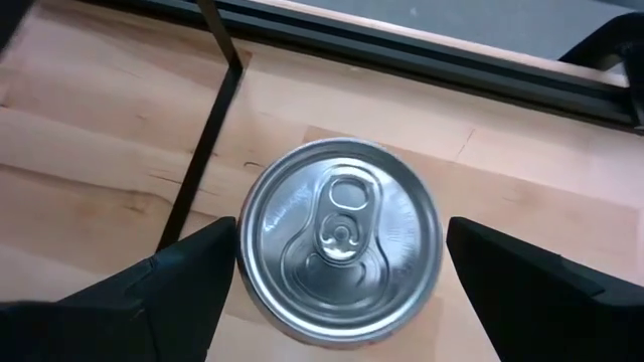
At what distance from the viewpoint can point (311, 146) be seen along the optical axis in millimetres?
94

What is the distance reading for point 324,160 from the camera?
94mm

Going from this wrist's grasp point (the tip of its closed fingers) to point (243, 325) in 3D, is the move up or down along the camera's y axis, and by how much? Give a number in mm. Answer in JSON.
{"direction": "down", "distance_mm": 70}

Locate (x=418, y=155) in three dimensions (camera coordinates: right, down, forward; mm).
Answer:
(66, -15, 219)

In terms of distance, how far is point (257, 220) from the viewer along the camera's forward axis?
3.54 inches

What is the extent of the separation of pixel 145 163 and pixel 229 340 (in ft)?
0.419

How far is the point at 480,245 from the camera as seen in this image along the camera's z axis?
8.9 cm

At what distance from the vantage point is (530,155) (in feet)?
0.715

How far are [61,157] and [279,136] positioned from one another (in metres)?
0.151

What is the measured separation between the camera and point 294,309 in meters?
0.084

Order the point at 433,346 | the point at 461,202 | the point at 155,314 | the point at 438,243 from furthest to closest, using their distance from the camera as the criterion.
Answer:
1. the point at 461,202
2. the point at 433,346
3. the point at 438,243
4. the point at 155,314

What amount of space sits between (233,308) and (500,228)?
0.174 m

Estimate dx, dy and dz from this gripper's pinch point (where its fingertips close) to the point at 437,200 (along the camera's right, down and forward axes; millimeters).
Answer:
(66, -4, 103)

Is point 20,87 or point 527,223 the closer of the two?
point 527,223

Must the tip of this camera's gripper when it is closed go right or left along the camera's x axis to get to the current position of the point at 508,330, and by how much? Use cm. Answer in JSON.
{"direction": "right", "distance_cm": 3.5}

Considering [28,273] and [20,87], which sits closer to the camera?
[28,273]

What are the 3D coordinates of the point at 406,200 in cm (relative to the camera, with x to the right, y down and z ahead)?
(2.4, 0.6, 9.1)

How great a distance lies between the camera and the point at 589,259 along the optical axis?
0.661 feet

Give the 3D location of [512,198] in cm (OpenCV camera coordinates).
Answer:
(12.6, 1.4, 21.1)

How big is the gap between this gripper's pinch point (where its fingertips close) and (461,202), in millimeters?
131

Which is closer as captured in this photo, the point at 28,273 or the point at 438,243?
the point at 438,243

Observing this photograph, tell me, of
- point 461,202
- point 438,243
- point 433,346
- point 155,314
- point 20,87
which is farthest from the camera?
point 20,87

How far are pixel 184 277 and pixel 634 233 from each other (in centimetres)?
26.5

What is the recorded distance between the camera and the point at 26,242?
208 millimetres

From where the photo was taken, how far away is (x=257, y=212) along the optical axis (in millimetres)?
91

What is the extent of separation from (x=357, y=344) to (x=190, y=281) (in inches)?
1.75

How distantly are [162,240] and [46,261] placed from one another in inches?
2.92
